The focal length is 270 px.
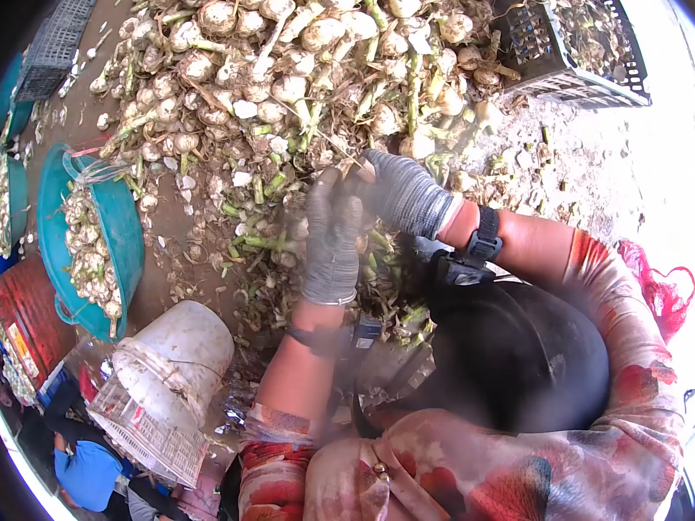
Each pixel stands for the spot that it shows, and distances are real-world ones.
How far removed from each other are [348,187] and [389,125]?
16.9cm

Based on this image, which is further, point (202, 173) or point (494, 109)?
point (202, 173)

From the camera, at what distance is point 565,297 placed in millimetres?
215

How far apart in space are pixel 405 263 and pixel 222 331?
0.471 m

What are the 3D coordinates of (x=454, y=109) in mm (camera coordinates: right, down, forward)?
(183, -269, 389)

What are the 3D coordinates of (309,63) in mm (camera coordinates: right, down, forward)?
(-55, -264, 284)

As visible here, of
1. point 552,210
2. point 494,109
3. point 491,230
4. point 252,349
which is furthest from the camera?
point 252,349

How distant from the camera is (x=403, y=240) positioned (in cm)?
50.2

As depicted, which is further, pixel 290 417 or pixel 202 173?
pixel 202 173

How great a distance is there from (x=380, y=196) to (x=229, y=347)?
556mm

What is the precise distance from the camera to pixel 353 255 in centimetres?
27.9

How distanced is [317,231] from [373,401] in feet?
1.971

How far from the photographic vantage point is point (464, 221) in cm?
25.3

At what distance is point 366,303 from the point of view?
54.8 centimetres

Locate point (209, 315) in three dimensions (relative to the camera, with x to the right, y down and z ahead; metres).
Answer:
(-0.346, 0.135, 0.595)

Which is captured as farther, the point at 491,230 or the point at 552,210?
the point at 552,210

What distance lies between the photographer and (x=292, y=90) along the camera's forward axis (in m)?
0.332

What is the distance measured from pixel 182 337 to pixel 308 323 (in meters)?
0.388

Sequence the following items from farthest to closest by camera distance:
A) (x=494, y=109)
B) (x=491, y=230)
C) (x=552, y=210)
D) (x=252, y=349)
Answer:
(x=252, y=349), (x=552, y=210), (x=494, y=109), (x=491, y=230)

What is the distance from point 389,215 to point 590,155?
0.614m

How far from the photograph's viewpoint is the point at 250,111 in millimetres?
355

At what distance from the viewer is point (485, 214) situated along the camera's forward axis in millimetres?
248

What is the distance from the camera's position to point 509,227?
23.8 centimetres
